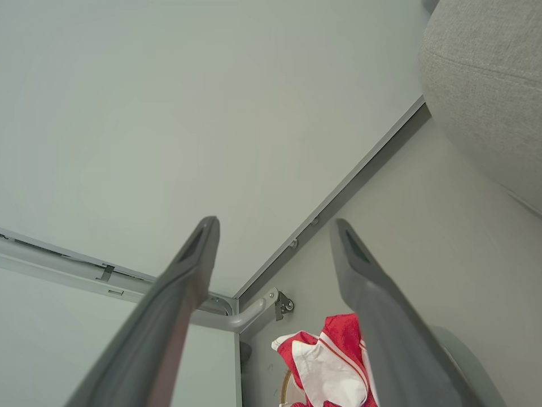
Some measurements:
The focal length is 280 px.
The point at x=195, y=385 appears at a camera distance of 66.0 centimetres.
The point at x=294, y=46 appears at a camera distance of 52.1 centimetres.
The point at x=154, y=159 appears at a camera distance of 61.7 centimetres.
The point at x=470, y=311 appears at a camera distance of 43.9 centimetres.
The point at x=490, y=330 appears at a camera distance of 40.8 centimetres.
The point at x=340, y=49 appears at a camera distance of 53.5 centimetres.
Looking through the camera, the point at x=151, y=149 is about 60.2 centimetres away.
